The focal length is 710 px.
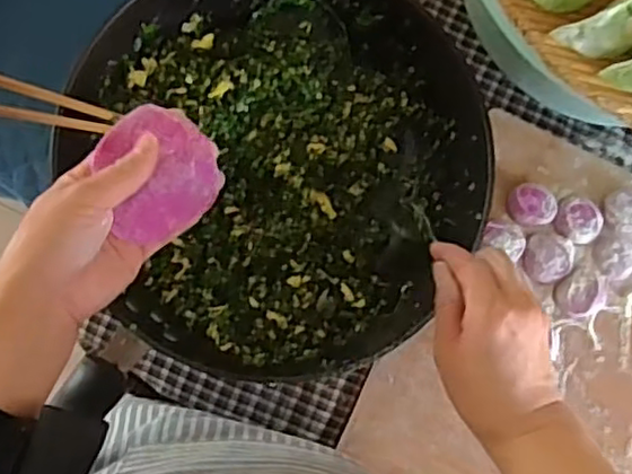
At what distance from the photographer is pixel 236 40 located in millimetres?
581

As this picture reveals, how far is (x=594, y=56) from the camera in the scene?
0.470 m

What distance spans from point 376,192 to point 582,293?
19.4 centimetres

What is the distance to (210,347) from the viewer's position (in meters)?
0.531

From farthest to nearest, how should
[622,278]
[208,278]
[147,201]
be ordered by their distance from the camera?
[622,278] → [208,278] → [147,201]

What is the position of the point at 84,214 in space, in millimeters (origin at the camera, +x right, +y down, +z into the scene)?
(-133, -13, 404)

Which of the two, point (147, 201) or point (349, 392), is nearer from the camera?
point (147, 201)

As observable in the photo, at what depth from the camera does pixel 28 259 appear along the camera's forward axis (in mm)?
388

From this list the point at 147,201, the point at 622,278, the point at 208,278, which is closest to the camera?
the point at 147,201

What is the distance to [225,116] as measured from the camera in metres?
0.556

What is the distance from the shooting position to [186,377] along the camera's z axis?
594 millimetres

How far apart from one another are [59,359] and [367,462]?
11.17 inches

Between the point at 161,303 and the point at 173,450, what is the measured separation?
0.125 metres

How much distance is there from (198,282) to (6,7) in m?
0.599

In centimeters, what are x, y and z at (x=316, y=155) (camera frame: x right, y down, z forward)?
(0.0, -6.8, 58.9)

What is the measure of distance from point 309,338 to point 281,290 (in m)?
0.043

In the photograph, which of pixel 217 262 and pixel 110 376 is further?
pixel 217 262

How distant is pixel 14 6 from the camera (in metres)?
0.933

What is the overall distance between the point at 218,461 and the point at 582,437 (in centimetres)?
21.8

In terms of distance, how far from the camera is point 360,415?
59.1 cm

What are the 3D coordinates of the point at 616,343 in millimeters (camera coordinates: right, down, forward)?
(257, 91, 615)

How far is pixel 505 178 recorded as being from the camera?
626 millimetres
